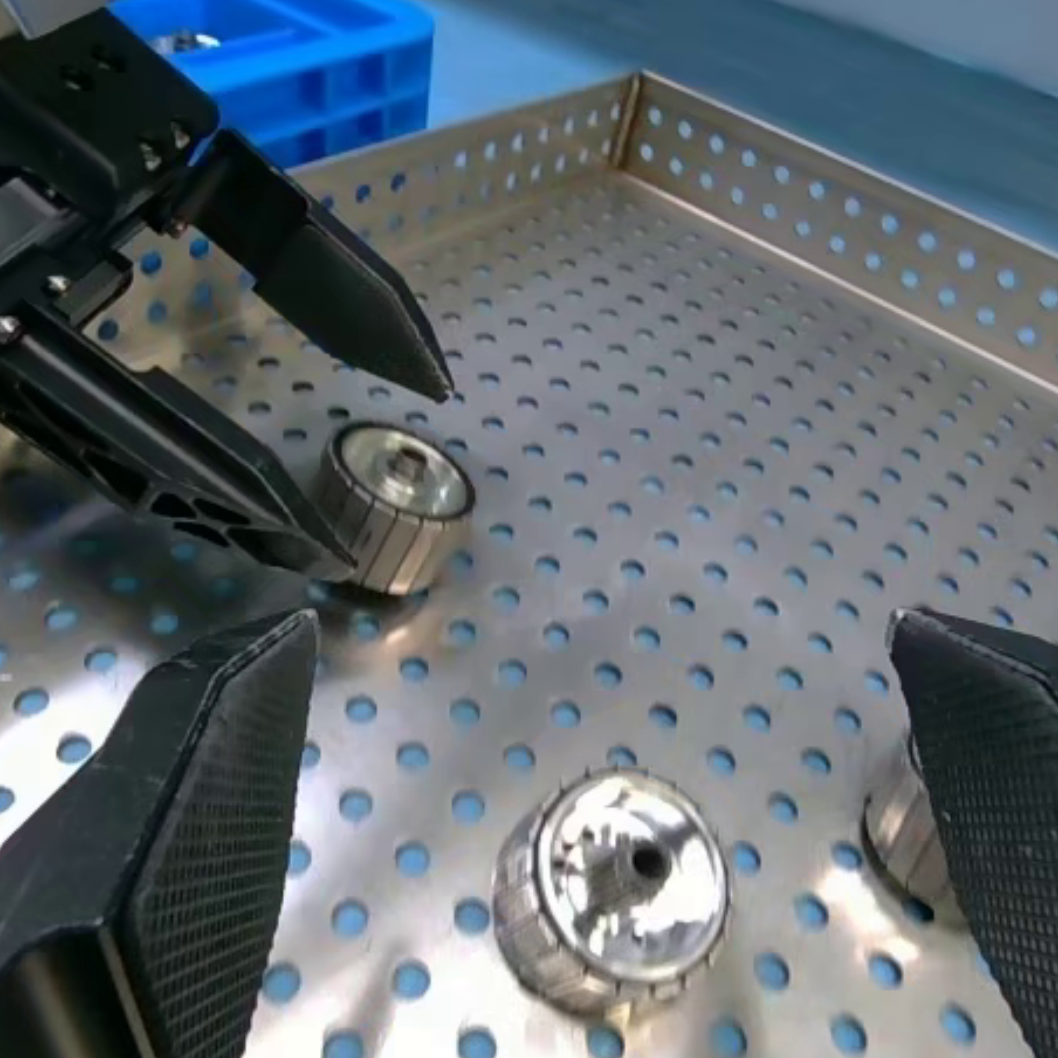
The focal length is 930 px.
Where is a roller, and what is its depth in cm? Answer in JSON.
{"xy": [612, 888], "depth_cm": 15.0}
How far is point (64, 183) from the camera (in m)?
0.158
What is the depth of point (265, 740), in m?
0.086
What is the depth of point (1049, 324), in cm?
31.5
